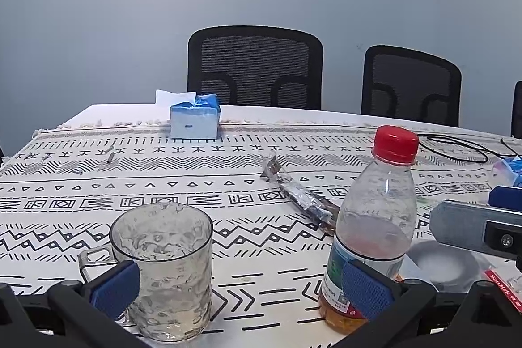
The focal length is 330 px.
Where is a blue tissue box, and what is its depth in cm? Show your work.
Position in the image: (196, 120)
Edge pixels: (170, 116), (219, 116)
Size in pixels = 219 - 170 = 49 px
Physical size ≈ 10.5 cm
Distance from the camera = focal length · physical size / size in pixels = 330 · 10.5 / 49 = 70.7 cm
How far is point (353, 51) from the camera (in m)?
1.644
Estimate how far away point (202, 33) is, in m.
1.033
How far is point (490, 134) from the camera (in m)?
0.987
